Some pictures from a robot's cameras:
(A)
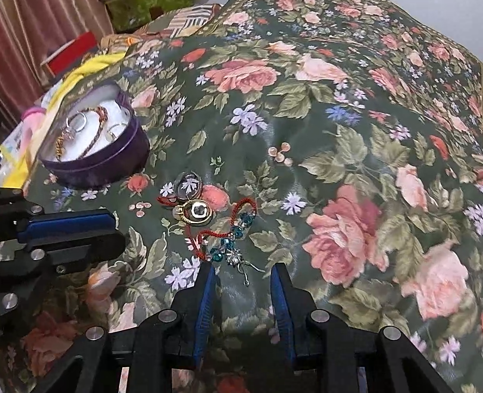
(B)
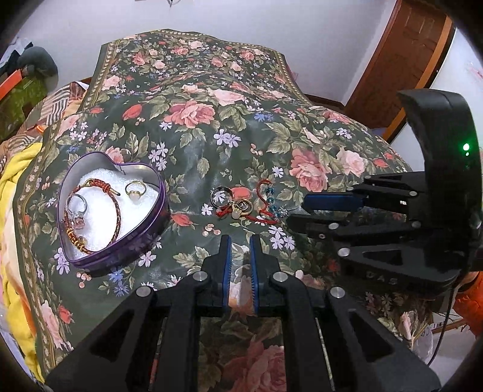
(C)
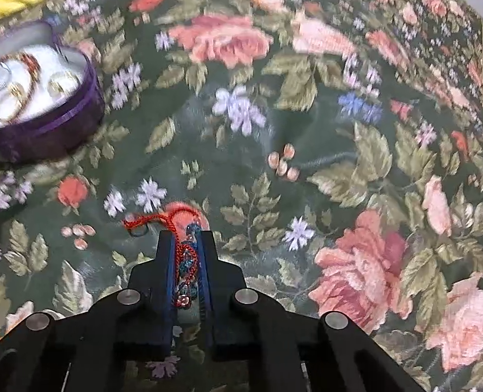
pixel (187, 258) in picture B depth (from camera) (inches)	5
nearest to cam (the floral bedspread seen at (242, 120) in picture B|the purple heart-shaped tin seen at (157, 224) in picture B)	purple heart-shaped tin
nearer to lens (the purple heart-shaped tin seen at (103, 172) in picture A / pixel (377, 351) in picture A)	pixel (377, 351) in picture A
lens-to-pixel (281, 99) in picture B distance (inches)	21
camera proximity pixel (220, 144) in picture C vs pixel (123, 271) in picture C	pixel (123, 271) in picture C
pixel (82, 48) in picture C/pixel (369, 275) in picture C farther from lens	pixel (82, 48) in picture C
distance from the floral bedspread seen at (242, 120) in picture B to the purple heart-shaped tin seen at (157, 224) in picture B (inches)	6
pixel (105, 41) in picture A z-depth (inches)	29
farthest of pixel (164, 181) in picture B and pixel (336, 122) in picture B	pixel (336, 122) in picture B
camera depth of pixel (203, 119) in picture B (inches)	8
